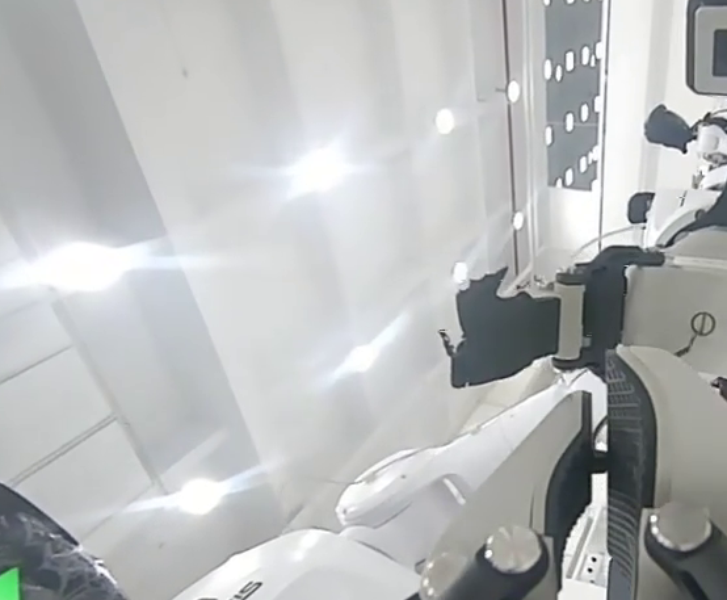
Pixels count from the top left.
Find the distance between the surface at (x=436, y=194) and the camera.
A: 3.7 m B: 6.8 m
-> B
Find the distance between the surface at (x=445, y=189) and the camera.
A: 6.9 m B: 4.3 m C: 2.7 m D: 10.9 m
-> A
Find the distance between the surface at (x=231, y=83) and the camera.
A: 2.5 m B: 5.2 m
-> B
